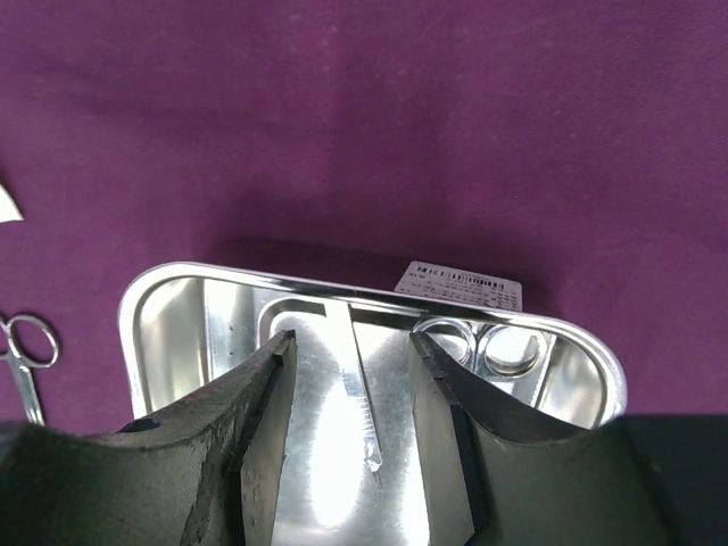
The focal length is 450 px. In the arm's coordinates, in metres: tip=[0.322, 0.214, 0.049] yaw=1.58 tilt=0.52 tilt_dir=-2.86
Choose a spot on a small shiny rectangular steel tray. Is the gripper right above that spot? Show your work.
Small shiny rectangular steel tray: pixel (193, 319)
Where the gripper would land: (365, 299)
Offset right in the image ≈ -0.071 m
Offset up in the image ≈ -0.012 m
Image right, in the arm's axes = (cos(yaw), sin(yaw)) = (cos(1.58), sin(1.58)) = (-0.009, 1.000)
Image up, in the arm's axes = (-sin(yaw), cos(yaw)) = (-1.000, -0.009)
Move = offset right × image right + offset up × image up = -0.071 × (-0.009, 1.000) + (-0.012) × (-1.000, -0.009) = (0.013, -0.071) m
Goal = tip + move = (0.322, 0.214) + (0.013, -0.071) = (0.335, 0.143) m
Distance to move = √(0.013² + (-0.071)²) = 0.072 m
Lined up (within 0.02 m)? 0.072 ≥ 0.02, so no
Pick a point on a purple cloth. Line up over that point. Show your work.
Purple cloth: pixel (535, 142)
Where the gripper would land: (365, 299)
Offset right in the image ≈ 0.055 m
Offset up in the image ≈ 0.062 m
Image right, in the arm's axes = (cos(yaw), sin(yaw)) = (cos(1.58), sin(1.58)) = (-0.009, 1.000)
Image up, in the arm's axes = (-sin(yaw), cos(yaw)) = (-1.000, -0.009)
Move = offset right × image right + offset up × image up = 0.055 × (-0.009, 1.000) + 0.062 × (-1.000, -0.009) = (-0.062, 0.054) m
Goal = tip + move = (0.322, 0.214) + (-0.062, 0.054) = (0.260, 0.268) m
Distance to move = √((-0.062)² + 0.054²) = 0.082 m
Lined up to begin with (within 0.02 m)? 0.082 ≥ 0.02, so no
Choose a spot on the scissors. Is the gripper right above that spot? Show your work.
Scissors: pixel (21, 363)
Where the gripper would land: (365, 299)
Offset right in the image ≈ -0.171 m
Offset up in the image ≈ -0.048 m
Image right, in the arm's axes = (cos(yaw), sin(yaw)) = (cos(1.58), sin(1.58)) = (-0.009, 1.000)
Image up, in the arm's axes = (-sin(yaw), cos(yaw)) = (-1.000, -0.009)
Move = offset right × image right + offset up × image up = -0.171 × (-0.009, 1.000) + (-0.048) × (-1.000, -0.009) = (0.050, -0.171) m
Goal = tip + move = (0.322, 0.214) + (0.050, -0.171) = (0.372, 0.043) m
Distance to move = √(0.050² + (-0.171)²) = 0.178 m
Lined up (within 0.02 m)? 0.178 ≥ 0.02, so no
